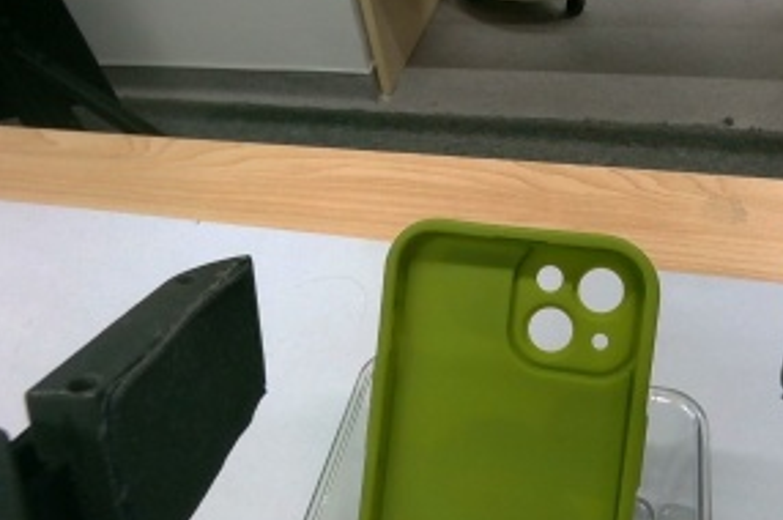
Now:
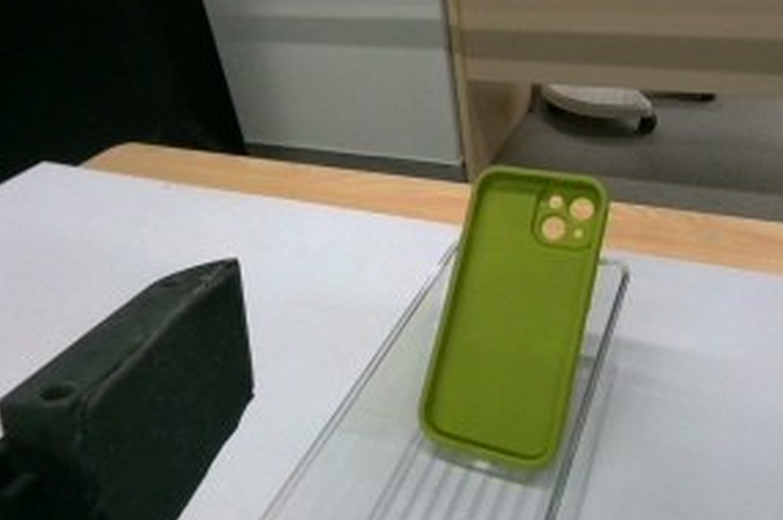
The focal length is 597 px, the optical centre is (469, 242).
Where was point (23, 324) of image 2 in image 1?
out of view
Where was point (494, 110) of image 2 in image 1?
[402, 3]
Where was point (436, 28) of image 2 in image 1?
out of view
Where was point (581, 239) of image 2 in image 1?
[607, 352]
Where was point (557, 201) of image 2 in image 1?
[551, 277]
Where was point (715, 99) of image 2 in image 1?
out of view
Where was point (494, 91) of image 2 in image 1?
out of view
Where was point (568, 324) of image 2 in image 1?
out of view
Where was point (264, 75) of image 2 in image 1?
out of view
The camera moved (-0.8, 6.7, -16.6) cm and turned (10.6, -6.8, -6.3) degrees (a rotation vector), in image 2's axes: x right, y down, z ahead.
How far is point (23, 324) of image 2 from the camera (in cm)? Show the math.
Match in image 1: out of view, so can't triangulate
Estimated depth ≈ 43.5 cm
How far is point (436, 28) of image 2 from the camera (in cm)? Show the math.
Match in image 1: out of view, so can't triangulate
Estimated depth ≈ 150.0 cm
